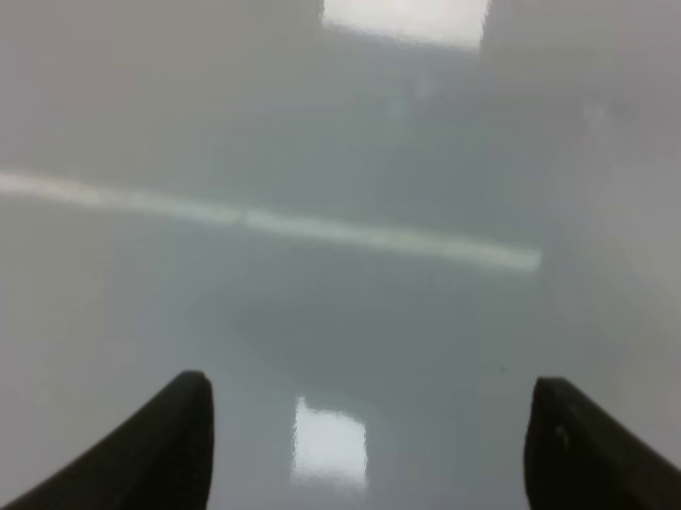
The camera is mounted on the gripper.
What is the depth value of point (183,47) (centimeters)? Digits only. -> 23.0
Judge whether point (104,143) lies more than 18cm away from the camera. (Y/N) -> Y
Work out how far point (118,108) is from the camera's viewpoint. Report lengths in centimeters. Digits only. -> 23.2
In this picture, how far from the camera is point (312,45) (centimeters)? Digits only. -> 22.8
